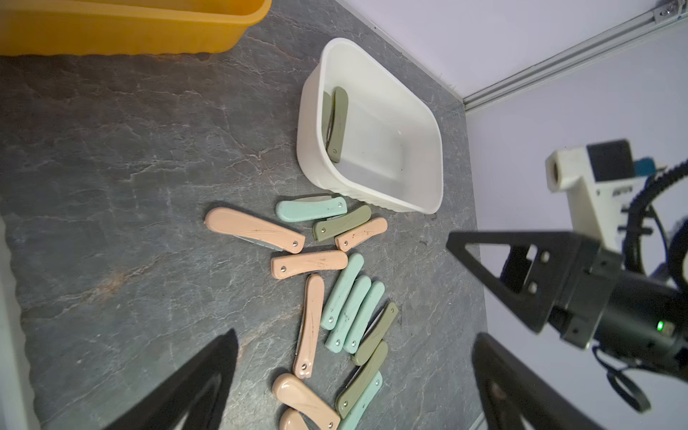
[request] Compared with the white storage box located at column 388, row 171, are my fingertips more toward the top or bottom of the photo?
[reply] Bottom.
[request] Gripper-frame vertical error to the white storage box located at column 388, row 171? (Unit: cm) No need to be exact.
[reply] Down 4 cm.
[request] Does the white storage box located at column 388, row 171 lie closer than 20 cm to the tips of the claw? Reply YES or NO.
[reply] NO.
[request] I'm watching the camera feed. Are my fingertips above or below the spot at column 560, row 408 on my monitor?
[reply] Above.
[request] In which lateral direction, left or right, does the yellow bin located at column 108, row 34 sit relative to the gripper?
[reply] Left.
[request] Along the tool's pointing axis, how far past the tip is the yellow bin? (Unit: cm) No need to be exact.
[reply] 13 cm.
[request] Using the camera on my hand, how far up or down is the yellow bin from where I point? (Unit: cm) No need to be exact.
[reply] Up 11 cm.
